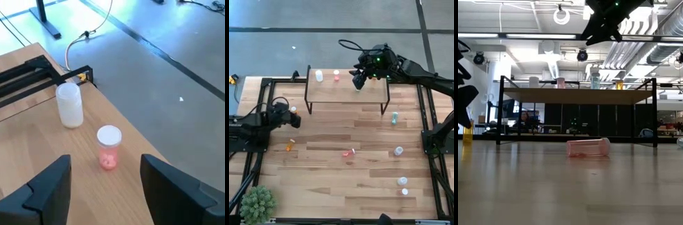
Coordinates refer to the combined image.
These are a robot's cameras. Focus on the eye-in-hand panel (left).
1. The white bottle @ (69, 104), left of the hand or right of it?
The lateral correction needed for the white bottle @ (69, 104) is to the left.
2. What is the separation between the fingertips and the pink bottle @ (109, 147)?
Measured from the fingertips, the pink bottle @ (109, 147) is 13.2 cm away.
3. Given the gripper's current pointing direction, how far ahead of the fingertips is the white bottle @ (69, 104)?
The remaining forward travel before the fingers are even with the white bottle @ (69, 104) is 18.8 cm.
